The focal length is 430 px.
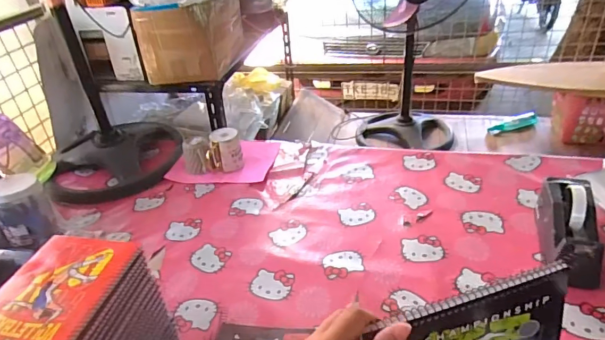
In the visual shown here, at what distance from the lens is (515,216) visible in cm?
89.1

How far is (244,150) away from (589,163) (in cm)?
83.7

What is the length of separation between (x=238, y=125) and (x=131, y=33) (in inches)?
17.00

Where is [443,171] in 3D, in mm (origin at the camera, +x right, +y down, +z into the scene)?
(339, 5, 1045)

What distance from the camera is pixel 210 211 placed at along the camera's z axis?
0.997 meters

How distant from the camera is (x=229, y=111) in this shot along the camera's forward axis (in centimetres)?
145.5

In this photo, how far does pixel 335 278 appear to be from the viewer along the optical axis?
0.787 m

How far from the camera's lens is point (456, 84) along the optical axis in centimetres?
198.3

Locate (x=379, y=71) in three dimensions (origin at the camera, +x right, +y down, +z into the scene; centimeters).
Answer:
(35.3, -45.2, 201.3)

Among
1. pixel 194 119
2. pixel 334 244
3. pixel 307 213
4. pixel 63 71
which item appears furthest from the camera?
pixel 194 119

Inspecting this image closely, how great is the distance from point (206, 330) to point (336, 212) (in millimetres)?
390

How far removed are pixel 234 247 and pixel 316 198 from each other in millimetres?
235

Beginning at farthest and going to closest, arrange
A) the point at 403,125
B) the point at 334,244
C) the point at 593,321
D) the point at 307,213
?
the point at 403,125, the point at 307,213, the point at 334,244, the point at 593,321

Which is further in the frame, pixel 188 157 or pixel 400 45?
pixel 400 45

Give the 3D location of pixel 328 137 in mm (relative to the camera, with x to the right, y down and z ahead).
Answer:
(115, -143, 1914)

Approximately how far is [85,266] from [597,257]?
770 millimetres

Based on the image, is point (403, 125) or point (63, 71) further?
point (403, 125)

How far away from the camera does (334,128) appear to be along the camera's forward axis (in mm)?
1959

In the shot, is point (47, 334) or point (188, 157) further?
point (188, 157)

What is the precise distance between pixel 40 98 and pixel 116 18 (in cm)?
35.3

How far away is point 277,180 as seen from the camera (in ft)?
3.544

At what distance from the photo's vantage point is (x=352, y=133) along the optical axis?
1928mm

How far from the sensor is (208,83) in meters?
1.260
